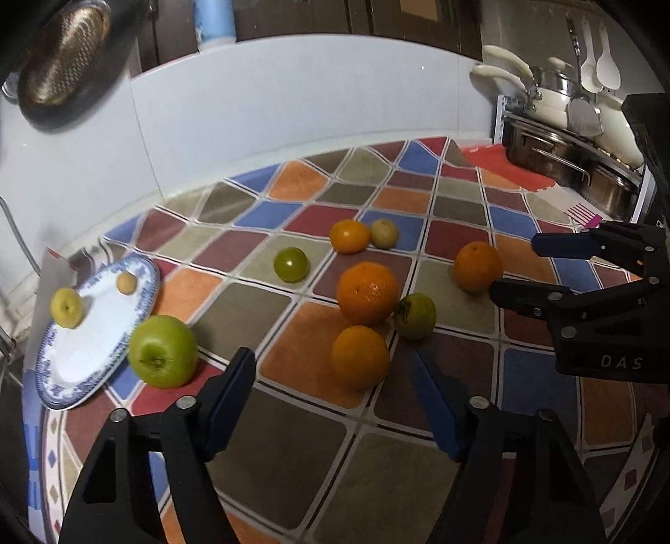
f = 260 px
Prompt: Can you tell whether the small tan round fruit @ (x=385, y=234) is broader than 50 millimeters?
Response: no

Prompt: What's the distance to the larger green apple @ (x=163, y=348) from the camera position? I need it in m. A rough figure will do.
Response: 0.12

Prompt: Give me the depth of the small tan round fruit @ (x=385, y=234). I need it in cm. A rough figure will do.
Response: 22

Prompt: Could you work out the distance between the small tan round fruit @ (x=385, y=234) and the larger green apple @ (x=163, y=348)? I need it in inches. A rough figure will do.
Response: 7

